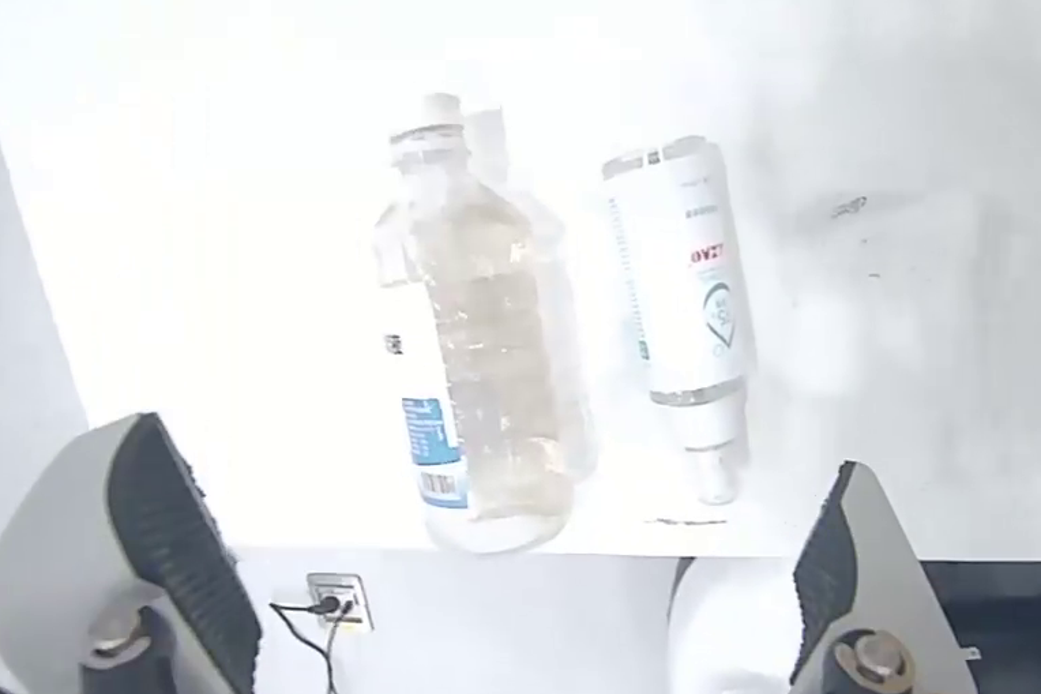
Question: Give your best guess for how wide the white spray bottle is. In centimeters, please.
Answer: 4.2 cm

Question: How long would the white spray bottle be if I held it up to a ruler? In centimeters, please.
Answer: 14.5 cm

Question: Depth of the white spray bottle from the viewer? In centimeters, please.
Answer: 23.5 cm

